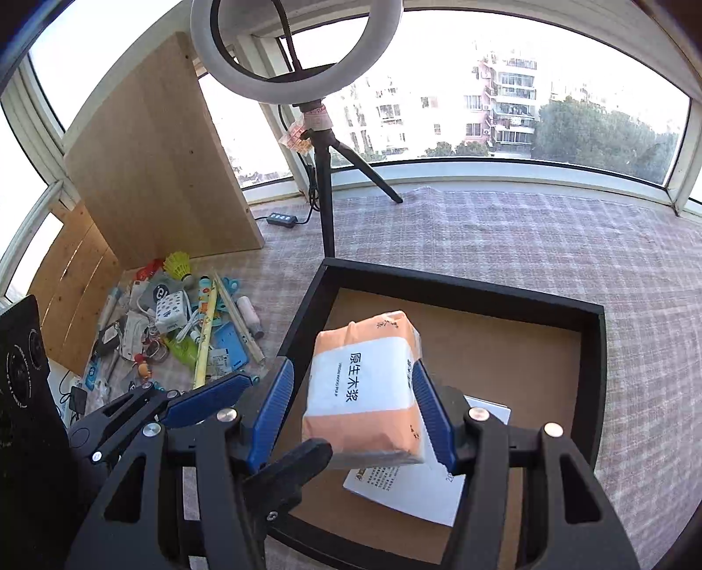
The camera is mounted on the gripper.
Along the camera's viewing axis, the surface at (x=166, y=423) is 10.5 cm out.
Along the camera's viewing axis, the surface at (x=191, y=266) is 48.7 cm out.
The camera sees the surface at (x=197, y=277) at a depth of 46.2 cm.
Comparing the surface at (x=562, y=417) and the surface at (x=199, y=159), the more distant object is the surface at (x=199, y=159).
